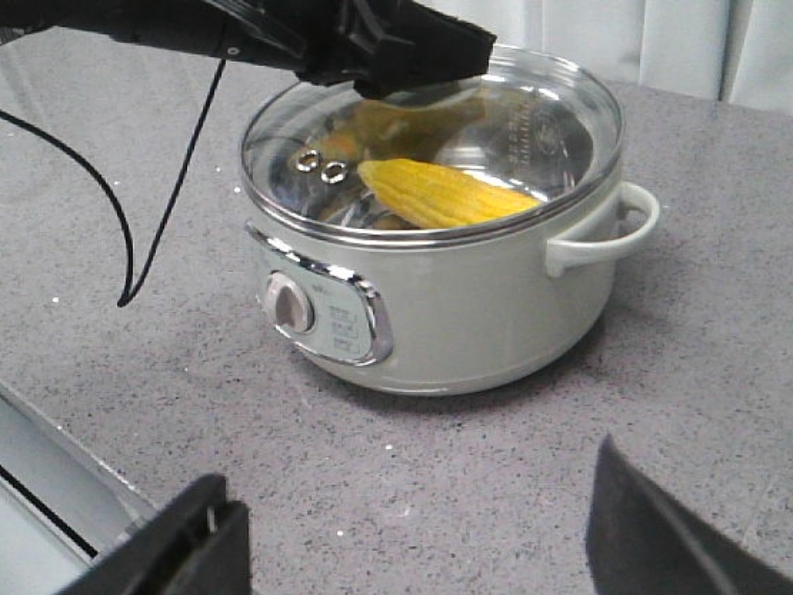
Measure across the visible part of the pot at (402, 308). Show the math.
Real size: about 23.0 cm
Opposite edges: (253, 262), (643, 188)
Size in pixels = sqrt((643 - 253)^2 + (262 - 188)^2) = 397 px
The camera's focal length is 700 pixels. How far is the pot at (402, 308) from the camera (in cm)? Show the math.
Distance from the camera = focal length * real size / size in pixels = 700 * 23.0 / 397 = 40.6 cm
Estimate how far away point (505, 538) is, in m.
0.381
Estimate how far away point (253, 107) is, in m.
0.813
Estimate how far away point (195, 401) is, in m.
0.481
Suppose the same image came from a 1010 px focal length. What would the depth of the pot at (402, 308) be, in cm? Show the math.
Distance from the camera = focal length * real size / size in pixels = 1010 * 23.0 / 397 = 58.5 cm
